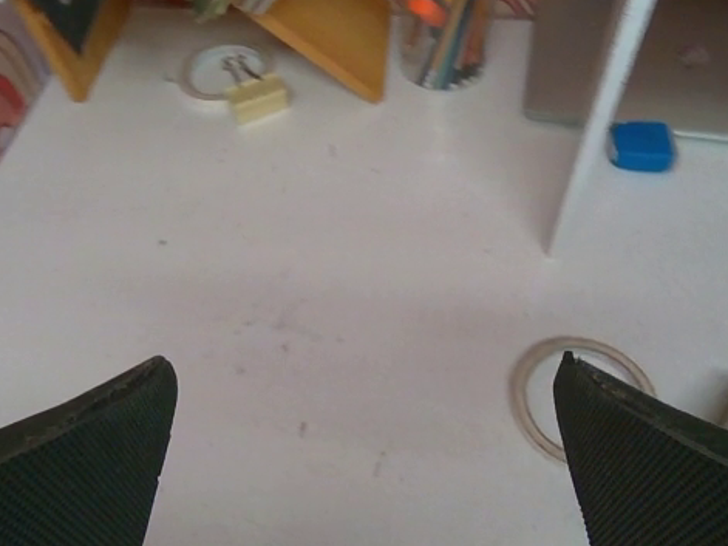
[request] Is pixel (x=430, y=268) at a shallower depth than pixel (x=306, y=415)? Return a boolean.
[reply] false
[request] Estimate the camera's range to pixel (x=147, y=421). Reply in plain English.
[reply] Close to 0.129 m.
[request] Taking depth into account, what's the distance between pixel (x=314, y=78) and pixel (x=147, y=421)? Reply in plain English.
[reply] Roughly 0.526 m.
